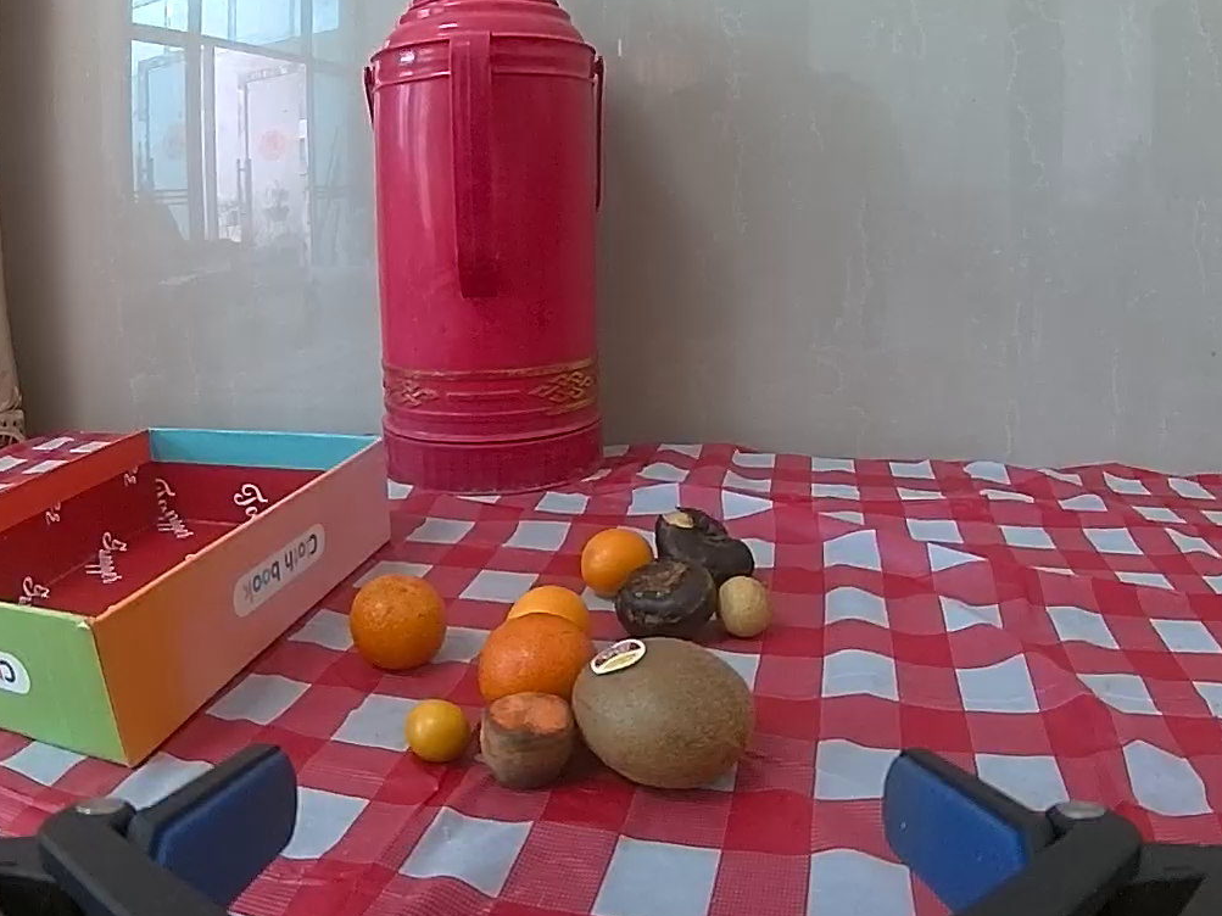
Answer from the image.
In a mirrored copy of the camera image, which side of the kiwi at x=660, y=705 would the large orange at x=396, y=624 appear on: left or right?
right
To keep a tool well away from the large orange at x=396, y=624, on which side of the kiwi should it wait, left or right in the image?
right
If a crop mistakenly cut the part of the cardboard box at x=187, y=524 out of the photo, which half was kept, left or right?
right
